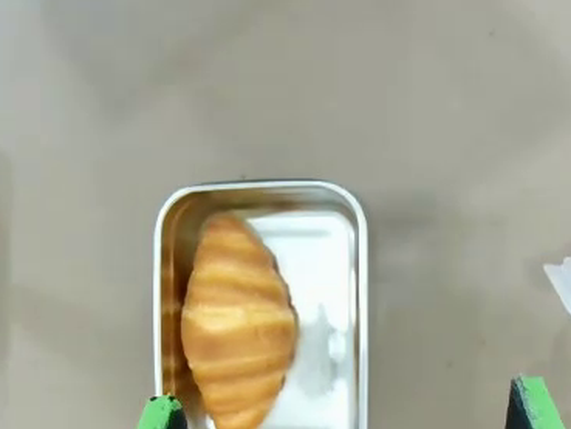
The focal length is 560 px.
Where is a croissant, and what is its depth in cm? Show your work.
Location: (239, 316)
Edges: (181, 329), (296, 329)
Apparent size = 296 - 181 = 115 px
True size ≈ 7.1 cm
Distance from the camera = focal length × true size / apparent size = 560 × 7.1 / 115 = 34.6 cm
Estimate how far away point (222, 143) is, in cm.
37.7
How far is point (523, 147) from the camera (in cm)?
35.2
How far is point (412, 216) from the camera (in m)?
0.361
